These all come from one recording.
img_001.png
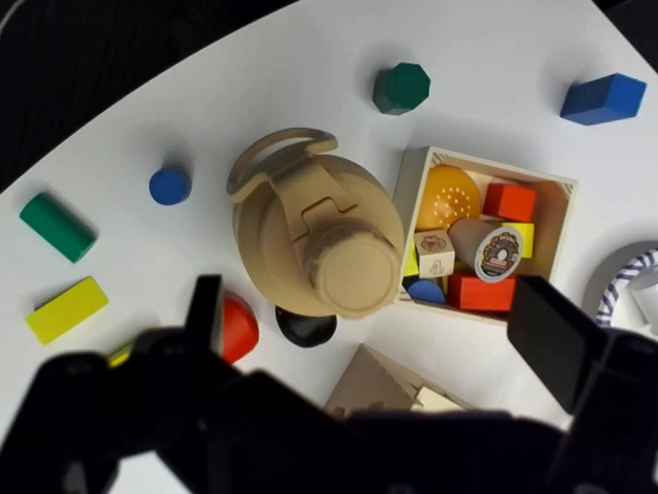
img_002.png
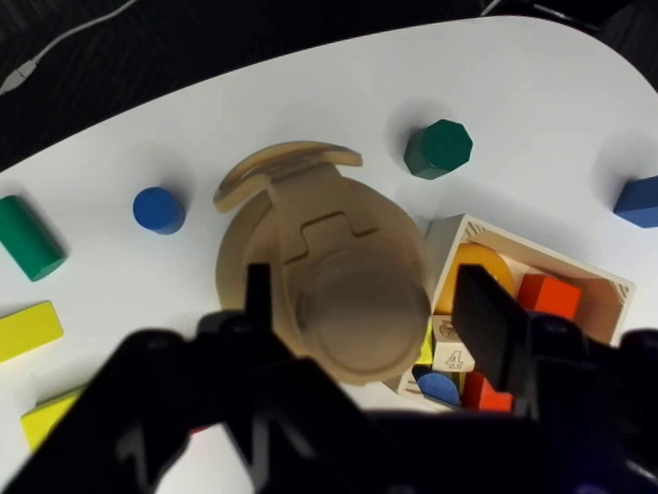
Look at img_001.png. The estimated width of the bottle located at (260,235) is 8.4 cm.
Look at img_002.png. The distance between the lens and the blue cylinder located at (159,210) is 35.8 cm.
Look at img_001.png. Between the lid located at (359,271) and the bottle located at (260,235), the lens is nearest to the lid.
